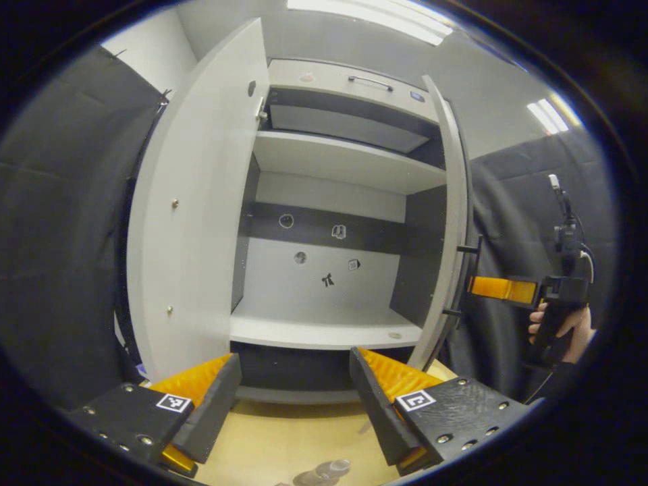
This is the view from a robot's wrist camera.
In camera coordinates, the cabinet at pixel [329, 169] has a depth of 0.535 meters.
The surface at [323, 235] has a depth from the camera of 0.640 meters.
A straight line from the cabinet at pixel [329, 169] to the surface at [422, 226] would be 0.333 meters long.
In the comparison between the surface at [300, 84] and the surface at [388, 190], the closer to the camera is the surface at [300, 84].
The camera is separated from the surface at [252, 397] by 0.365 meters.
